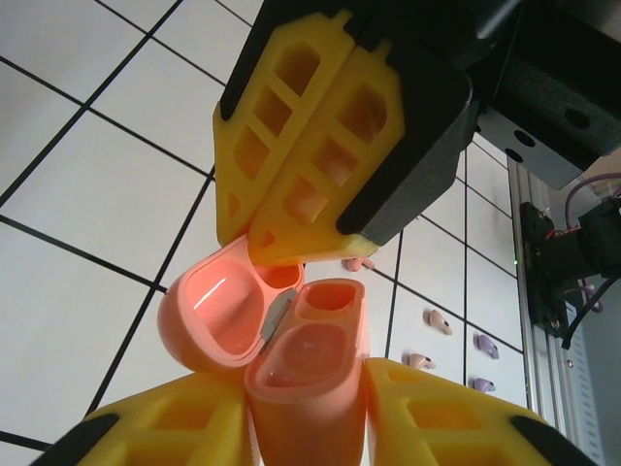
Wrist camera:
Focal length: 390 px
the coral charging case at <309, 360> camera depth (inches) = 3.1
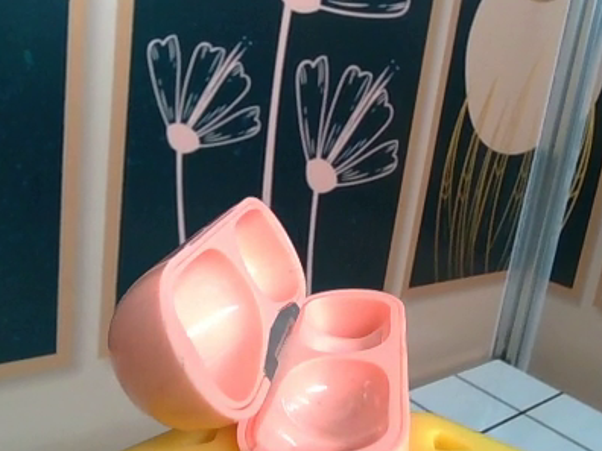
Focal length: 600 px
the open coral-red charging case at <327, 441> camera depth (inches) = 3.0
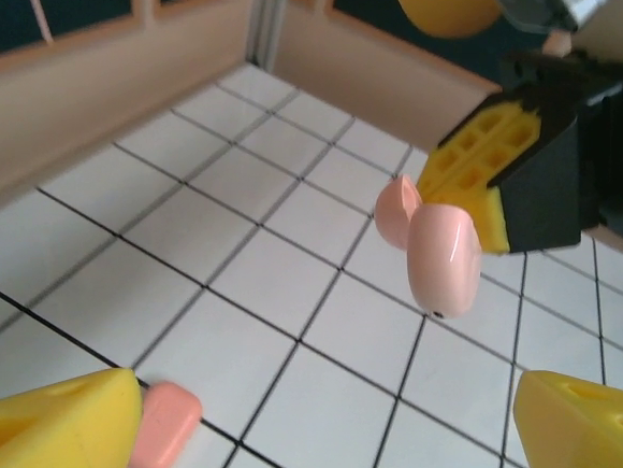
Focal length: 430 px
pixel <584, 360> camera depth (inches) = 17.7
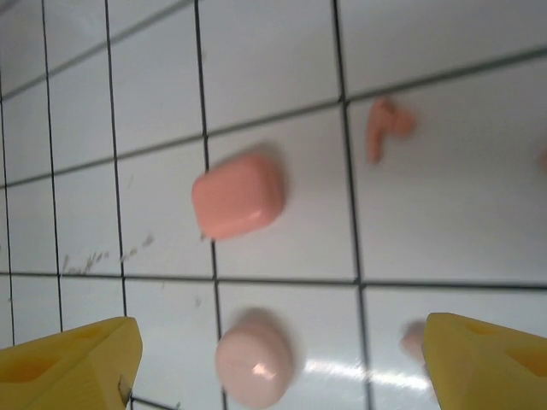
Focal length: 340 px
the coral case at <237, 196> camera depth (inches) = 7.9
